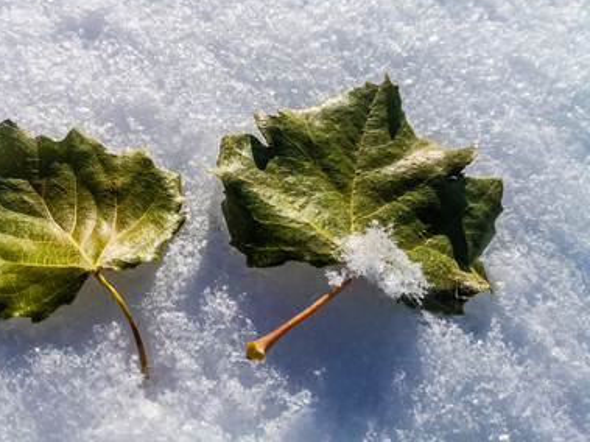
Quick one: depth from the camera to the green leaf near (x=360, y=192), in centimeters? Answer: 32.7 centimeters.
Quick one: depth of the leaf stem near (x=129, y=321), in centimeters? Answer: 31.8 centimeters.
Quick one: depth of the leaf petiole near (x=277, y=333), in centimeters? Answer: 31.5 centimeters.
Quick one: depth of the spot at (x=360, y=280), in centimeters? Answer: 33.2 centimeters.
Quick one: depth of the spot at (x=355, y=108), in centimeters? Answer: 33.5 centimeters.
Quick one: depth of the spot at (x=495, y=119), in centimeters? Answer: 36.1 centimeters.
